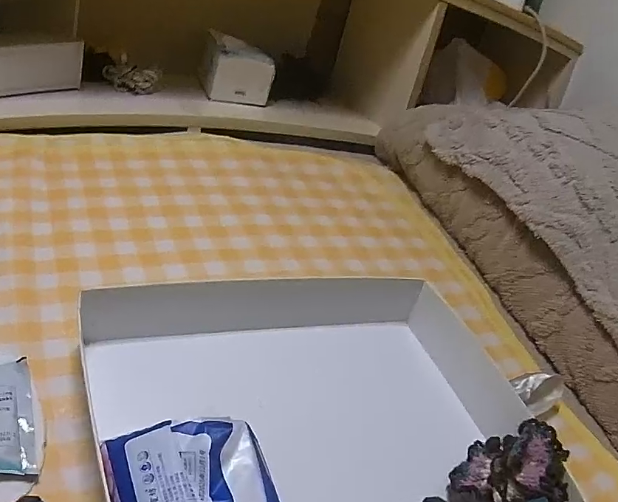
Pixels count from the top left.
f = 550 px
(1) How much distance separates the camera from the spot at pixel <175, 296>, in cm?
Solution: Approx. 41.3 centimeters.
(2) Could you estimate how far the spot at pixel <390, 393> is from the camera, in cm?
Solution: Approx. 44.7 centimeters.
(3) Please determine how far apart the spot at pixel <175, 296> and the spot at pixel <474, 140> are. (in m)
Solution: Approx. 0.464 meters.
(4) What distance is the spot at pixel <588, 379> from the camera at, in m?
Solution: Approx. 0.533 meters.
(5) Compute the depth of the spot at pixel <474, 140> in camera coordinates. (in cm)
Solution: Approx. 69.5 centimeters.
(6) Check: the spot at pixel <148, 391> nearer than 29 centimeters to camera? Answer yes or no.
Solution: No.
